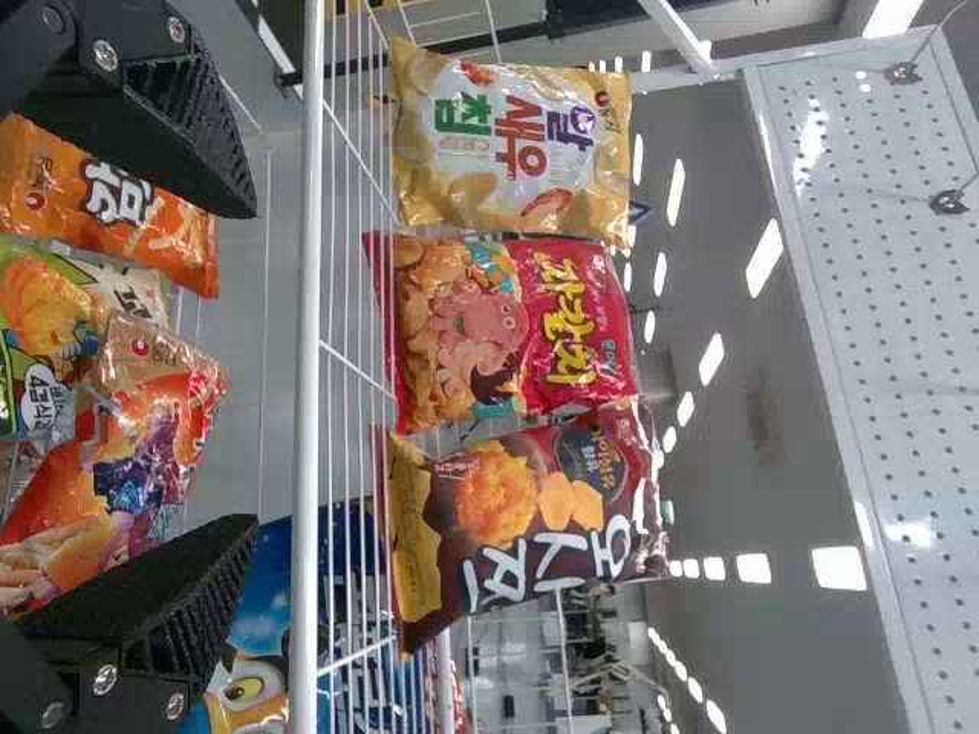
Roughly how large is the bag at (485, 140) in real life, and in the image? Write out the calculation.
Physical span: about 22.5 cm
Endpoints: (395, 131), (629, 156)
Apparent span = sqrt((629 - 395)^2 + (156 - 131)^2) = 235 px
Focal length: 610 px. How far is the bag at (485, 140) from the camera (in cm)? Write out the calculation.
Depth = focal length * physical span / apparent span = 610 * 22.5 / 235 = 58.4 cm
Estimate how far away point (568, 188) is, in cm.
55.3
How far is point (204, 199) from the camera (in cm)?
14.8
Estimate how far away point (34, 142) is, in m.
0.437
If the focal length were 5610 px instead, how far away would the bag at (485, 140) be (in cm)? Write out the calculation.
Depth = focal length * physical span / apparent span = 5610 * 22.5 / 235 = 537.1 cm
